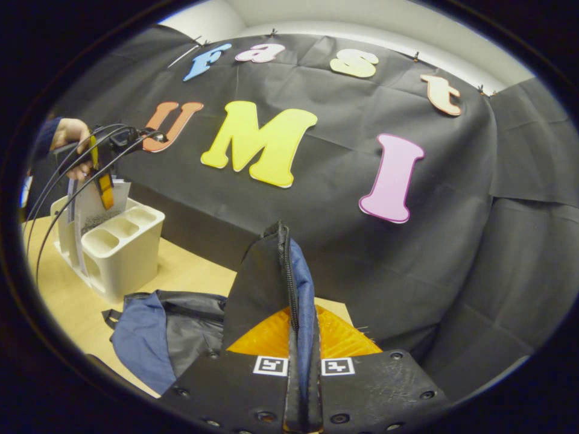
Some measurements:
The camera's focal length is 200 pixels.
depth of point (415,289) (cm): 56.3
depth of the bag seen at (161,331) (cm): 24.3
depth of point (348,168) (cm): 60.1
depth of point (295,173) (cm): 63.2
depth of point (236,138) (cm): 66.1
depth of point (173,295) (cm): 32.7
